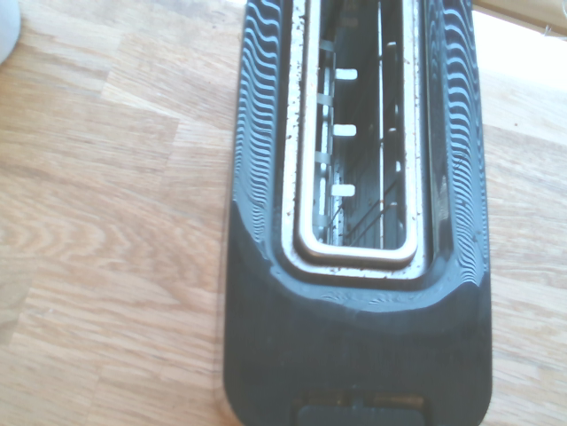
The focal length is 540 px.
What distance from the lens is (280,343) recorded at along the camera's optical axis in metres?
0.149

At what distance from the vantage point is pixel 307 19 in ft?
0.598

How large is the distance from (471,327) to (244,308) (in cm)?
6.7

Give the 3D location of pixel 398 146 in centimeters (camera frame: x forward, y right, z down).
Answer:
(18.0, 3.8, -2.0)

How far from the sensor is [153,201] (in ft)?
1.052

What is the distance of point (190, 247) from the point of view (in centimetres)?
31.6

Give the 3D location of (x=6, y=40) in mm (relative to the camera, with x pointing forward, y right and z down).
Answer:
(329, -169, -102)

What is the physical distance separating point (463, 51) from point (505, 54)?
8.92 inches

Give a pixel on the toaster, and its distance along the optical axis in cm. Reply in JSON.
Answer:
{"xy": [353, 336], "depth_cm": 15.2}

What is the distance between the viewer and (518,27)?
0.392 meters

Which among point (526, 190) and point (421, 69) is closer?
point (421, 69)

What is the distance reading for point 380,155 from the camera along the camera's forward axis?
19.2 centimetres

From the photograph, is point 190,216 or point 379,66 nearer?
point 379,66

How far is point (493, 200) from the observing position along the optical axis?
1.147 feet

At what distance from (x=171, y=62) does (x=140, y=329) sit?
16.9 centimetres

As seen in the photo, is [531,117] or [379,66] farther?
[531,117]

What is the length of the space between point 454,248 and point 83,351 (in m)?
0.214

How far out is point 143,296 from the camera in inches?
11.96
